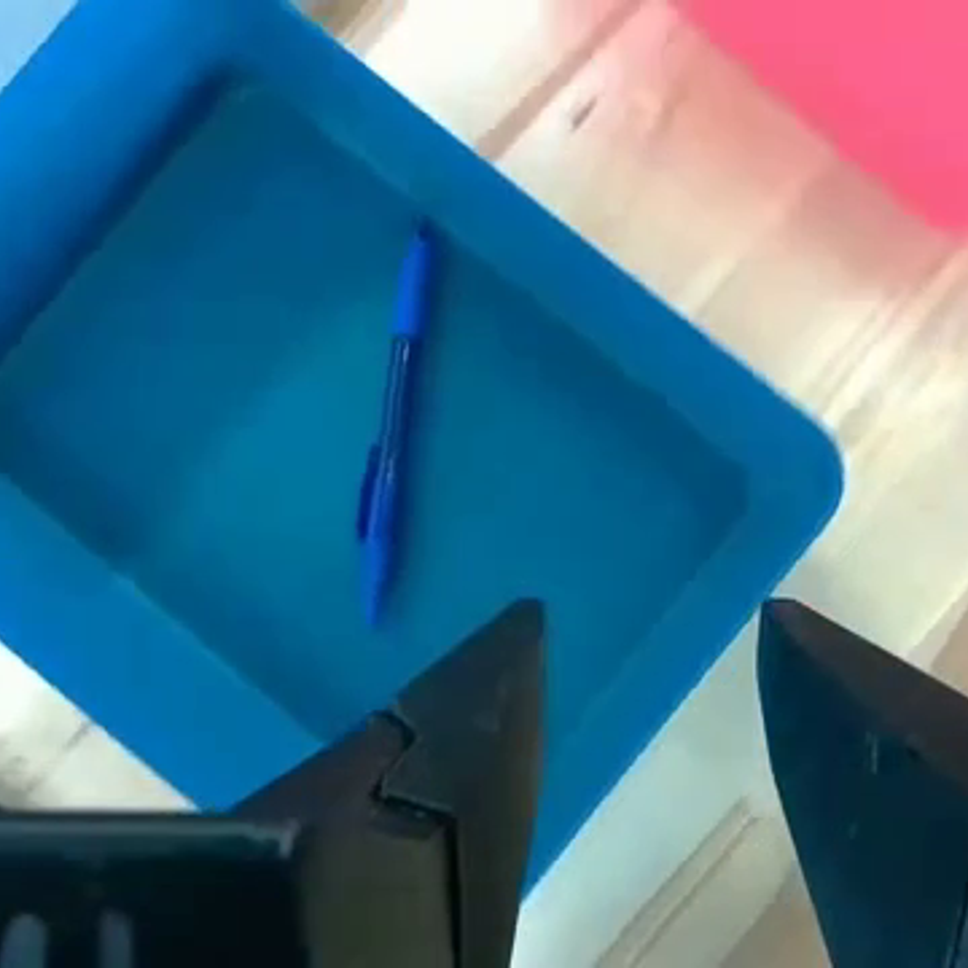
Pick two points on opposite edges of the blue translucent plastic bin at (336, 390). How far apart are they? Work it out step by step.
Actual size ≈ 18.9 cm
Edges: (80, 708), (506, 181)
Apparent size = √((506 - 80)² + (708 - 181)²) = 678 px
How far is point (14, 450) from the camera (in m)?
0.302
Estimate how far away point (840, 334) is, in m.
0.306
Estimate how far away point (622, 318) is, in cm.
27.1
